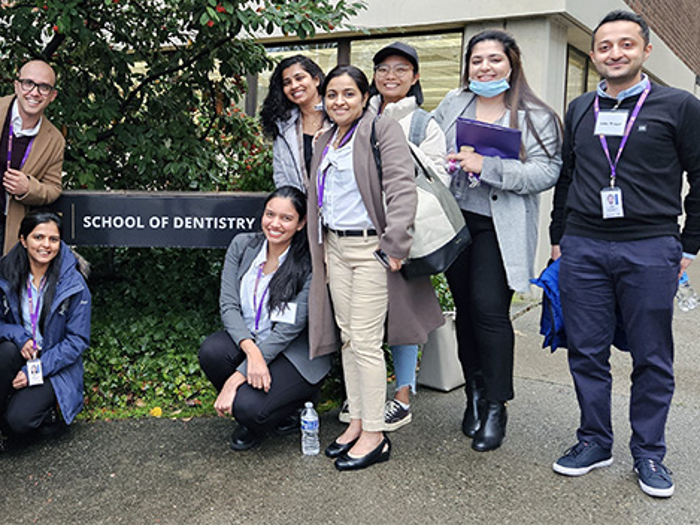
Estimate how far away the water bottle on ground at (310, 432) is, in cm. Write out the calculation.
Opposite edges: (308, 401), (311, 456)
True span ≈ 27.3 cm
Span in pixels = √((311 − 308)² + (456 − 401)²) = 55 px
Focal length ≈ 740 px
Distance = focal length × true span / span in pixels = 740 × 27.3 / 55 = 367.3 cm
